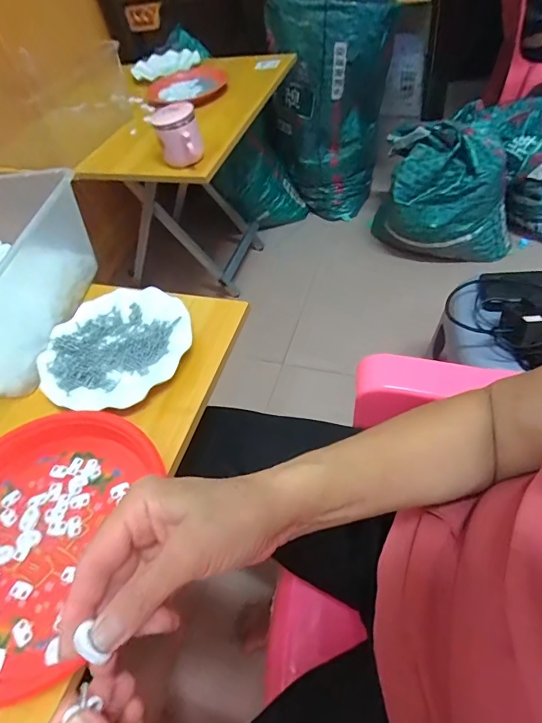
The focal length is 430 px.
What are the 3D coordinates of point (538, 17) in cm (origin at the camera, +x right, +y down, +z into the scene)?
(64.2, -82.4, 101.4)

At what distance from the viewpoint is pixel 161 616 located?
23.0cm

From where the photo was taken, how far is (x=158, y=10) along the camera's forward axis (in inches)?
41.13

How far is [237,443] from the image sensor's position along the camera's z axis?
20.86 inches

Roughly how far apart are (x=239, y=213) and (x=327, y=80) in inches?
16.50

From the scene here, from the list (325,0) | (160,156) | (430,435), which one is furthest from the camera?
(325,0)

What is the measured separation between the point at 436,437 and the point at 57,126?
3.471 ft

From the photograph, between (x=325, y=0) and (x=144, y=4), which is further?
(x=144, y=4)

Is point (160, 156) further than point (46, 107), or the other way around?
point (46, 107)

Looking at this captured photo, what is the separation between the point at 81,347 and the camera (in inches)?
20.86

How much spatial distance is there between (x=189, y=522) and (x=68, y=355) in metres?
0.365

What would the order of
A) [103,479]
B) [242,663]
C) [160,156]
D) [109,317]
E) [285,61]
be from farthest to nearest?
[285,61] > [160,156] > [242,663] > [109,317] > [103,479]

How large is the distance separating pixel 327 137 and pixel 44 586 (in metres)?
1.227

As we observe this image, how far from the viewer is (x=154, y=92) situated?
97.3 centimetres

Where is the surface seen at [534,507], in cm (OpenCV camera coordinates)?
(15.8, 8.7, 25.9)

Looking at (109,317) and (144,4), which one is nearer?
(109,317)

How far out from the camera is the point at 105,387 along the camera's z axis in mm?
496

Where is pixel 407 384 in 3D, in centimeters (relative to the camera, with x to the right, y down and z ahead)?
(14.2, 2.4, 44.9)

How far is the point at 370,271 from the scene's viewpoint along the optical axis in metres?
1.319

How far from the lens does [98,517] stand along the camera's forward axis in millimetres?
405

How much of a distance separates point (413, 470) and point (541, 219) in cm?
109.4

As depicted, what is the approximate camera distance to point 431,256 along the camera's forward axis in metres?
1.212

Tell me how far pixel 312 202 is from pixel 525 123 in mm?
593
